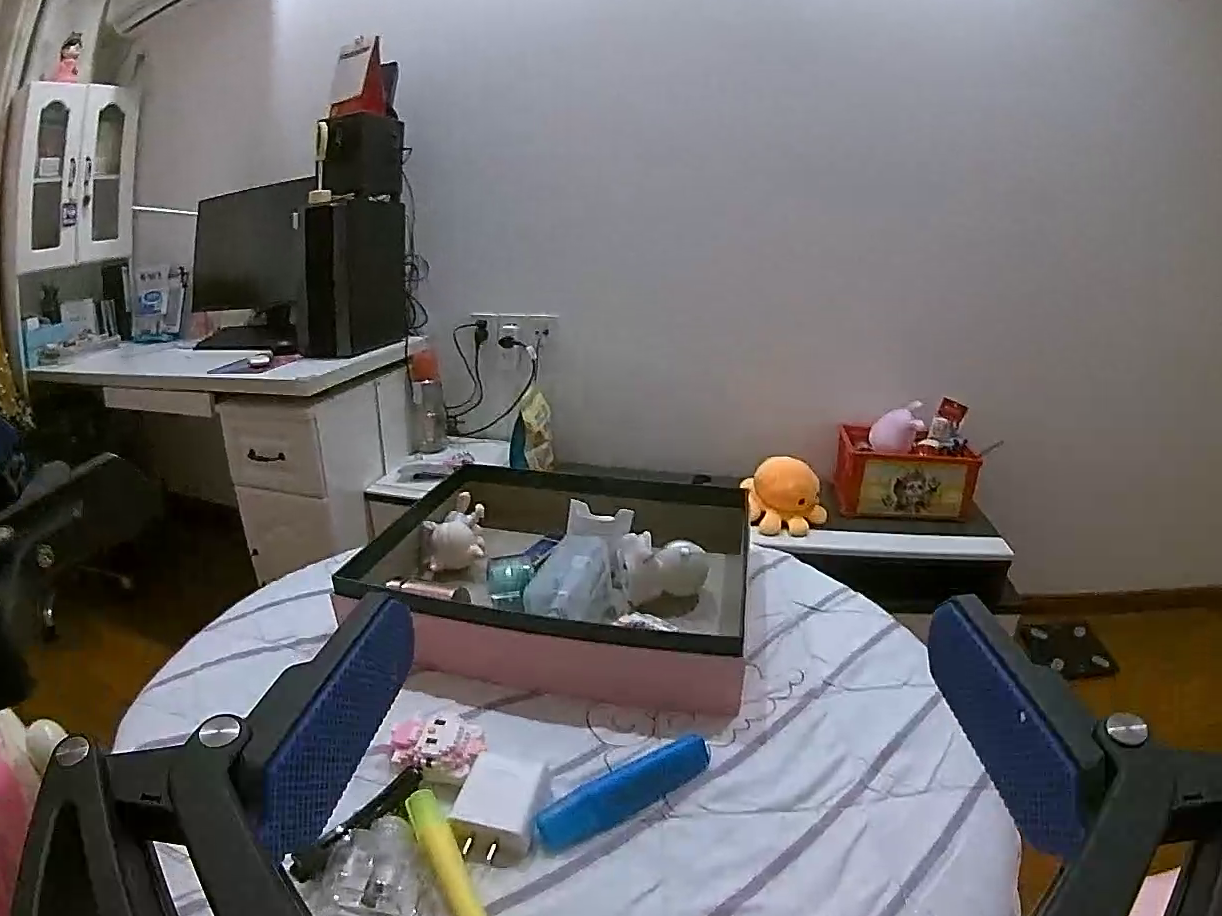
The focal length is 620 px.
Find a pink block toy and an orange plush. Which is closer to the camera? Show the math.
Pink block toy: at (436, 742), depth ≈ 27.8 cm
Orange plush: at (781, 487), depth ≈ 126.8 cm
Comparison: 27.8 < 126.8
Closer to the camera: pink block toy
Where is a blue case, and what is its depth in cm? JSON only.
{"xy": [625, 791], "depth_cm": 27.0}
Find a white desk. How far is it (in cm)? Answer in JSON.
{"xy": [215, 384], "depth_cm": 109.8}
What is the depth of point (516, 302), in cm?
151.9
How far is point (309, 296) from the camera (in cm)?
122.3
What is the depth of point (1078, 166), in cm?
124.1
